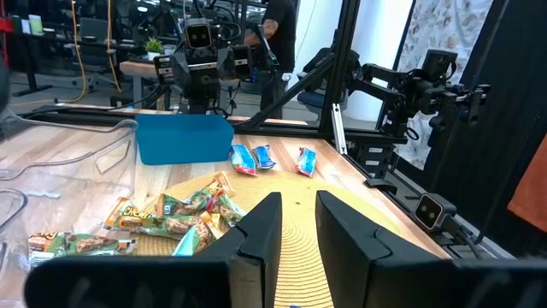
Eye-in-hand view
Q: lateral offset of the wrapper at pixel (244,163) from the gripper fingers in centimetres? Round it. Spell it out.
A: left by seven centimetres
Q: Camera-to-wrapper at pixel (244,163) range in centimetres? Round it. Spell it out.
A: fifty-three centimetres
